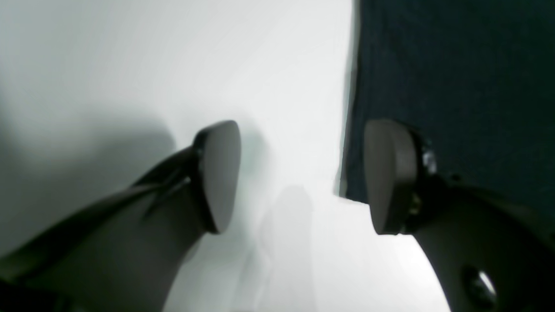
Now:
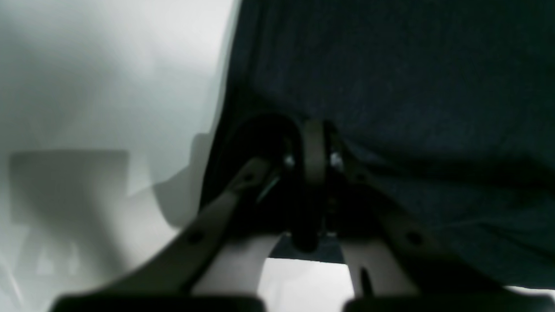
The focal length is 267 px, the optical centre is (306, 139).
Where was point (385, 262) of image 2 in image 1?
on the gripper
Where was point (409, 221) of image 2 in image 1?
on the gripper
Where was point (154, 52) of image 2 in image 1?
out of view
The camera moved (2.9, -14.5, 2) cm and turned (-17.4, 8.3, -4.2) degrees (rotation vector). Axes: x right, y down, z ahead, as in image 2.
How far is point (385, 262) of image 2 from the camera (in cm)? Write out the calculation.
Match in image 1: it moves with the camera, so can't triangulate
Estimated depth ≈ 6.2 cm
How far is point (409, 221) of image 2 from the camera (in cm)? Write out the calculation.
Match in image 1: it moves with the camera, so can't triangulate
Estimated depth ≈ 6.6 cm
